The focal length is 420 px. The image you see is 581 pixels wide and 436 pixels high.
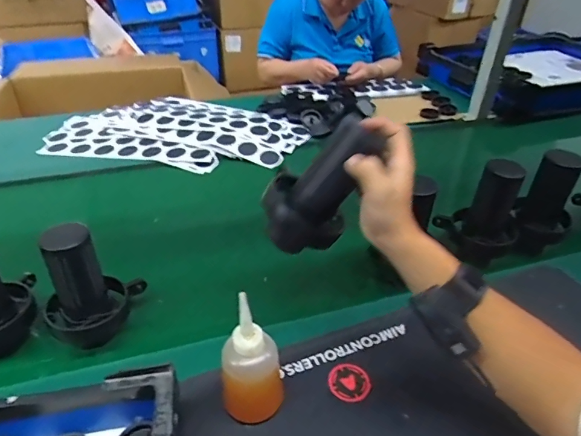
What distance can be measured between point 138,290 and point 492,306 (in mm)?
440

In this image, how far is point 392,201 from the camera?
395 millimetres

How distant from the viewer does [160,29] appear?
84.15 inches

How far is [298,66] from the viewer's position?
1241 millimetres

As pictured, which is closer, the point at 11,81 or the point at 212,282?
the point at 212,282

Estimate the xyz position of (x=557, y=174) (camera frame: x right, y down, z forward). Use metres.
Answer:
(0.404, -0.066, 0.633)

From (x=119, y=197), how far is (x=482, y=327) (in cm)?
79.5

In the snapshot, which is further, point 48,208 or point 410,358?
point 48,208

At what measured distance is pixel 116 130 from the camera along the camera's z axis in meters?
1.042

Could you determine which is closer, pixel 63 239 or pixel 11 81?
pixel 63 239

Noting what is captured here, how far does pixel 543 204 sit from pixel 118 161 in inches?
33.69

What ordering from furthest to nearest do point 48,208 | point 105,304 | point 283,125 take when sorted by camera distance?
point 283,125 > point 48,208 > point 105,304

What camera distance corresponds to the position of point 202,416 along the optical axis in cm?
44.3

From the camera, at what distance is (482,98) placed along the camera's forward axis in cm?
109.1

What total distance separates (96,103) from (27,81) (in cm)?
22.3

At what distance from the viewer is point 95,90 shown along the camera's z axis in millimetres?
1519

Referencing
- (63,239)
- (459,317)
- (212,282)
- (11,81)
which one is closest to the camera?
(459,317)

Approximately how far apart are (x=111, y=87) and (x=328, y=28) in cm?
81.5

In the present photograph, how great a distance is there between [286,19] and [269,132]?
482 mm

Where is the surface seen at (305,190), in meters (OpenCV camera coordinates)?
(0.016, -0.029, 0.439)

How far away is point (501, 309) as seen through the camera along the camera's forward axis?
1.336 feet

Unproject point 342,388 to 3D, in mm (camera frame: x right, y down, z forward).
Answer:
(61, 200, 489)

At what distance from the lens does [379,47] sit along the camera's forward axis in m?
1.429
